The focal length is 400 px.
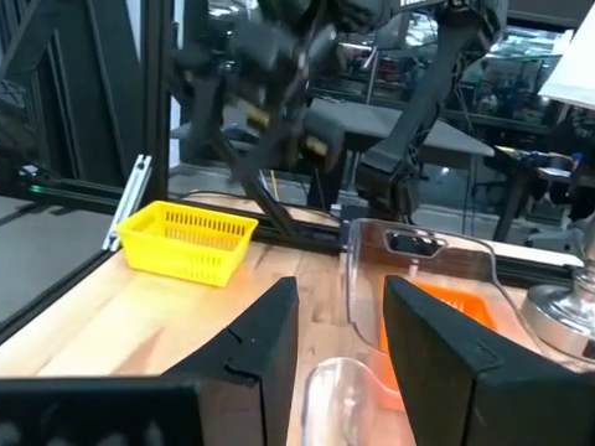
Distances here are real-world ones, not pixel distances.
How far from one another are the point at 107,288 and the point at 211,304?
122mm

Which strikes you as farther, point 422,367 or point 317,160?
point 317,160

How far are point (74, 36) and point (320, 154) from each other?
9.502 feet

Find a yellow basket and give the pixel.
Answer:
(185, 238)

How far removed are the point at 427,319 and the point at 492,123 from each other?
3847 mm

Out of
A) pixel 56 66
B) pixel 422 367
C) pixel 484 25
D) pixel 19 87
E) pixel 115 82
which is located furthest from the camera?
pixel 115 82

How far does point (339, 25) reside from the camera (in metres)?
0.412

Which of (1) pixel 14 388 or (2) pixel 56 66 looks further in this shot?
(2) pixel 56 66

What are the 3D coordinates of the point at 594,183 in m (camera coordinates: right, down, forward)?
(1.525, -0.201, 2.017)

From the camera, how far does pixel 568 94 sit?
415 mm

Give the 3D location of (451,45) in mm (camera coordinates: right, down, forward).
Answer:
(212, -245, 546)

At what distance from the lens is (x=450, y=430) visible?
6.7 centimetres

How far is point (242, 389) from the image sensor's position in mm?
47

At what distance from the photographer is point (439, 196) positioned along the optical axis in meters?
3.327

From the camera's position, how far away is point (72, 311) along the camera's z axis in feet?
1.373

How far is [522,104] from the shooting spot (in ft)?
10.908

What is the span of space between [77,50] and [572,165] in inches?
121.52

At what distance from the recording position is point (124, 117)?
10.166 ft
